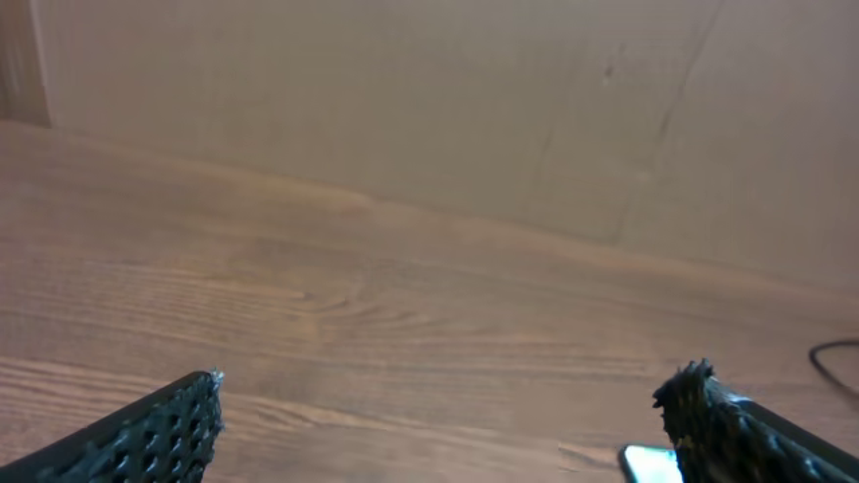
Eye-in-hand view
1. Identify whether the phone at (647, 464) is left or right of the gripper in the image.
Right for the phone at (647, 464).
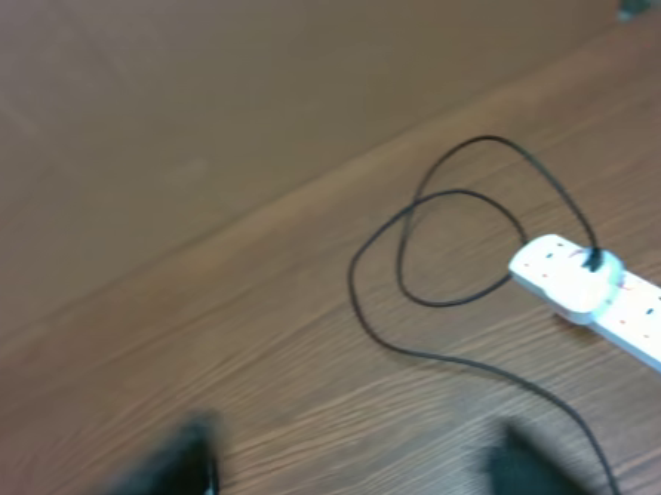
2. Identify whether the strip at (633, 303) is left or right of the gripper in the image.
Right for the strip at (633, 303).
